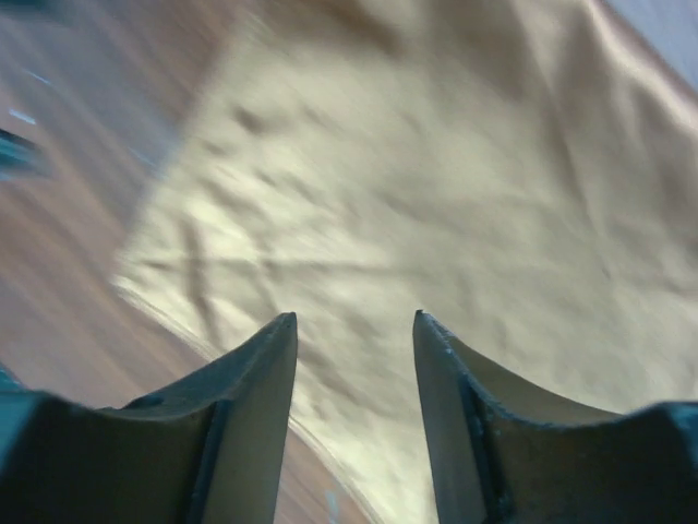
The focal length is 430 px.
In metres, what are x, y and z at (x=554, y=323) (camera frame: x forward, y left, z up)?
(0.191, -0.088, -0.024)

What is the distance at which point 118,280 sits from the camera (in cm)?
25.0

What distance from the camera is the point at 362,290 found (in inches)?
8.25

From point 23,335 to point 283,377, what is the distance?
0.277 metres

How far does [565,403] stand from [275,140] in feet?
0.525

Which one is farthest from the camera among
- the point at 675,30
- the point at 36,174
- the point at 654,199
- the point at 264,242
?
the point at 36,174

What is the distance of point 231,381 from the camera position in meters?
0.085

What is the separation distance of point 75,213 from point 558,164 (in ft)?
0.811

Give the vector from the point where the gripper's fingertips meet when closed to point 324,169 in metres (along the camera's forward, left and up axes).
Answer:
(0.040, 0.013, 0.062)

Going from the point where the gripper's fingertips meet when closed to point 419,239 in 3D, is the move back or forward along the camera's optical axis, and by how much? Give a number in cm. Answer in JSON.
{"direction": "forward", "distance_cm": 4.2}

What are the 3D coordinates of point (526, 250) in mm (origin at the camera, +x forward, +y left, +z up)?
(181, -71, 8)

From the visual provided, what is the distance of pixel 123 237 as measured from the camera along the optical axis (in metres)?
0.236

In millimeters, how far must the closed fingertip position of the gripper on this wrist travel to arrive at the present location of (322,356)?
90

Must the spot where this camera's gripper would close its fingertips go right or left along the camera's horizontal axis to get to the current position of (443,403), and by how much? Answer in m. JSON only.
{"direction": "right", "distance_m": 0.021}

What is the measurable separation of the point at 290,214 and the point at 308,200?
1.2 centimetres

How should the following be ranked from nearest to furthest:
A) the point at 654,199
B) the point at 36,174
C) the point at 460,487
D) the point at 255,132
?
the point at 460,487 < the point at 654,199 < the point at 255,132 < the point at 36,174

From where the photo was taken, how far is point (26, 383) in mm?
321

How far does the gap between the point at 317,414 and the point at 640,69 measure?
8.74 inches

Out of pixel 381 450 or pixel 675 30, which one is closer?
pixel 675 30

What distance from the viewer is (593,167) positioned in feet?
0.529

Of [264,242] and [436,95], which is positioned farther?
[264,242]

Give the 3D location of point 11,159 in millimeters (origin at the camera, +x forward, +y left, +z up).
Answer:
(235, 192, 60)

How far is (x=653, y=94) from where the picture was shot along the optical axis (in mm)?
147

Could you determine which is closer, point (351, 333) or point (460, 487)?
point (460, 487)

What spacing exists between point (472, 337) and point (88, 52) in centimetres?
22.3

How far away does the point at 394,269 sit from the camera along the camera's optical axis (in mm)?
201

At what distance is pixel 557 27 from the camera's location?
0.481ft
